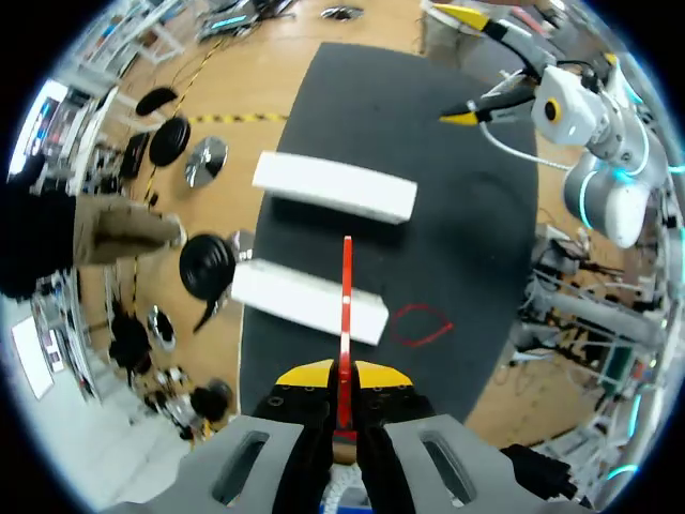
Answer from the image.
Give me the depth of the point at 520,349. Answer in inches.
36.6 inches
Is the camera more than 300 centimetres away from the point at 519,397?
No
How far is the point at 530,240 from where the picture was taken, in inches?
18.2 inches
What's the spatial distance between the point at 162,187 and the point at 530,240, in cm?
214.1 centimetres
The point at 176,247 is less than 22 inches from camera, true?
No
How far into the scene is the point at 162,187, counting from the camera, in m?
1.239 metres
